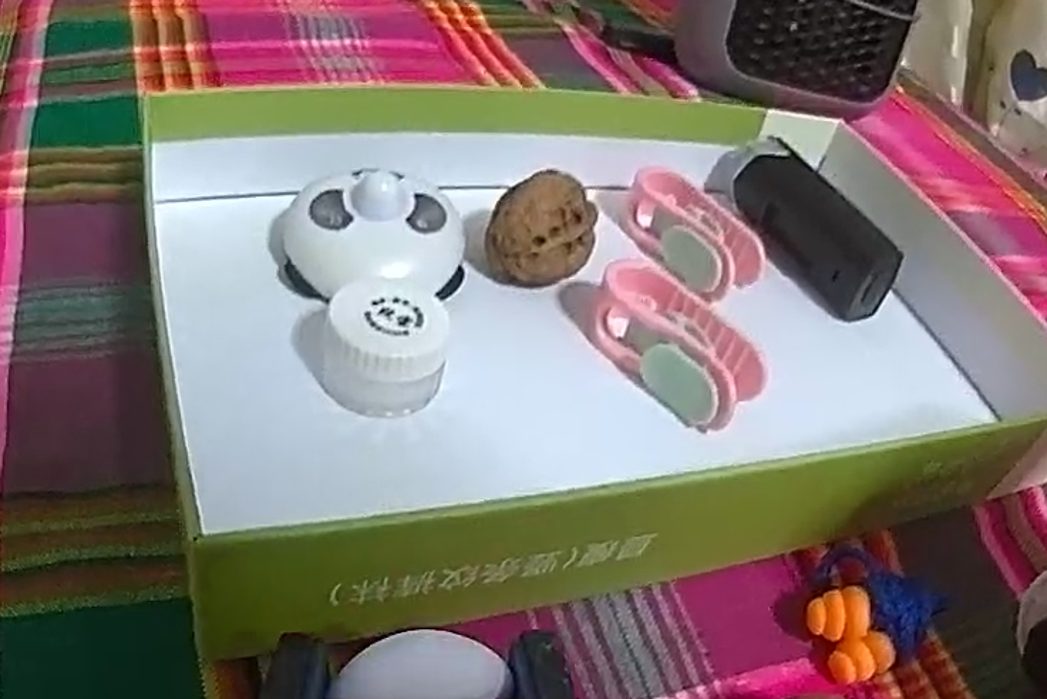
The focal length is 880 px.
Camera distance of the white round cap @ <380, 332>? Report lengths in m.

Approximately 0.180 meters.

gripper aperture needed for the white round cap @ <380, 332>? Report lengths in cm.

Approximately 2.6 centimeters.

